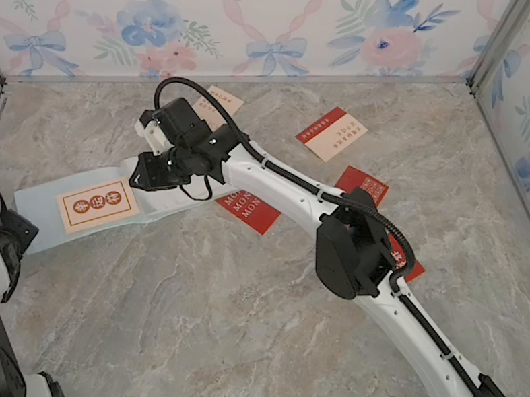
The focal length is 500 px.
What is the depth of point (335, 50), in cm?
120.4
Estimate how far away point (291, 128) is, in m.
1.143
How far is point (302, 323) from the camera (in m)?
0.868
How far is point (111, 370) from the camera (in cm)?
81.8
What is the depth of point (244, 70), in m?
1.253
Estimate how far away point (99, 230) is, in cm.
95.0
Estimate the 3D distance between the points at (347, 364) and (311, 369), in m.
0.061
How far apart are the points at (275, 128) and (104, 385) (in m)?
0.622
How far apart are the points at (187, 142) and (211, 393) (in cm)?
40.1
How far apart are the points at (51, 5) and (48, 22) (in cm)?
5.4
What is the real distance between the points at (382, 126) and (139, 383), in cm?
74.0
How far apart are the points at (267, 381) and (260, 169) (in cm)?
36.4
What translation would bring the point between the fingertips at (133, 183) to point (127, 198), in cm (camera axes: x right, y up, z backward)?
-1.5, -3.2, -2.9
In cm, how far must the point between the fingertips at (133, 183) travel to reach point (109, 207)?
6.9
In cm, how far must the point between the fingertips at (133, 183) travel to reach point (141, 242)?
11.5
